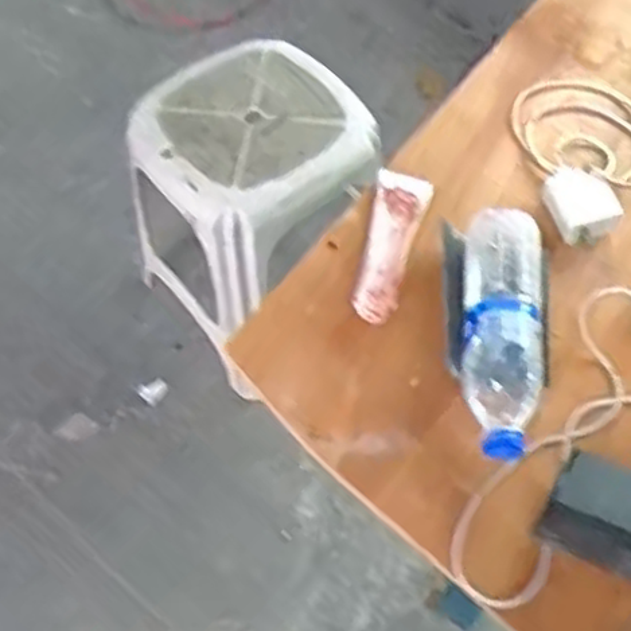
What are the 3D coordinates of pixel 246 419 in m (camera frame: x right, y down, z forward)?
(-0.108, 0.164, 1.447)

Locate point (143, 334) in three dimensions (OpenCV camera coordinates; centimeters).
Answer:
(-28.8, 3.0, 152.4)

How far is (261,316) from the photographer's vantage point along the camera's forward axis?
2.419 feet

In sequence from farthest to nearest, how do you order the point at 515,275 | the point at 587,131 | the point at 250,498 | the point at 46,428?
the point at 46,428
the point at 250,498
the point at 587,131
the point at 515,275

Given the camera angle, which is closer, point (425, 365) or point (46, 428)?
point (425, 365)

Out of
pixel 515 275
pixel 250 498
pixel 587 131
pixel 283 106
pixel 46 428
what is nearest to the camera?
pixel 515 275

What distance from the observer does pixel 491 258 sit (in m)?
0.719

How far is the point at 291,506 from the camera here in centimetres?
140.7

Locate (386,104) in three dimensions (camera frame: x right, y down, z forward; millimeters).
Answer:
(153, -455, 1869)

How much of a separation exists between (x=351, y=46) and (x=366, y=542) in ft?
3.410

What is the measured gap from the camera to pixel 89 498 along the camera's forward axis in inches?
59.15

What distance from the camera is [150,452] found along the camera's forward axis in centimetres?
149.1

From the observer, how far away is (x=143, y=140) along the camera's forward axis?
4.088 ft

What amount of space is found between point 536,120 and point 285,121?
0.476m

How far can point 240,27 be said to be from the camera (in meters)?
1.769

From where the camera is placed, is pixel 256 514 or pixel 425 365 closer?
pixel 425 365

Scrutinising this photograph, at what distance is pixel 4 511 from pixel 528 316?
1108mm

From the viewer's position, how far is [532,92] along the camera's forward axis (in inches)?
34.03

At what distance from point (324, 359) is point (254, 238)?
541mm

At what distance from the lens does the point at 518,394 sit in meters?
0.677

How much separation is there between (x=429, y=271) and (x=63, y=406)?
3.247ft

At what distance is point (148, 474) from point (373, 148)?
65.9 cm
